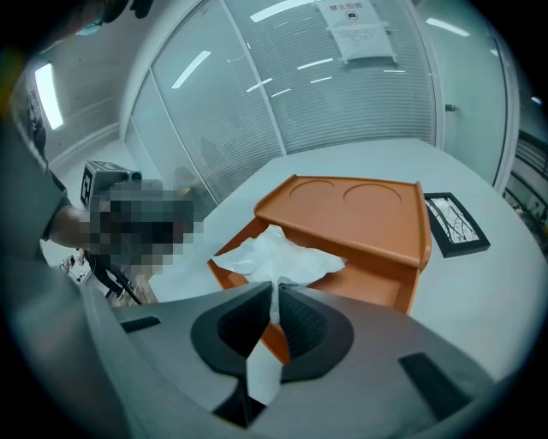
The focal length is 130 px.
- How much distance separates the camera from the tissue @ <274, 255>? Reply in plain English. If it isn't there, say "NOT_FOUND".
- The camera is 123 mm from the tissue @ <274, 255>.
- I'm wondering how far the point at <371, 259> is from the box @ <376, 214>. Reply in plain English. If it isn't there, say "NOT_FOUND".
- Somewhere around 56 mm.
